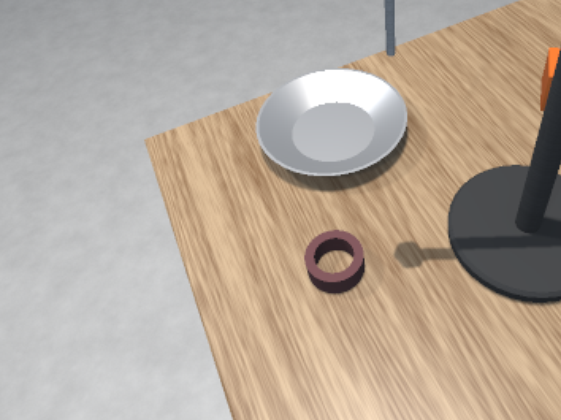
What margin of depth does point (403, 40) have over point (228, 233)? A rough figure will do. around 122 centimeters
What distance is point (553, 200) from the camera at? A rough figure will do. around 43 centimeters
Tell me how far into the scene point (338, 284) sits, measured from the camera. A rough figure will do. around 42 centimeters
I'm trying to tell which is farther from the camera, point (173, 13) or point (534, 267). point (173, 13)
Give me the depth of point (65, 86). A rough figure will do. around 185 centimeters
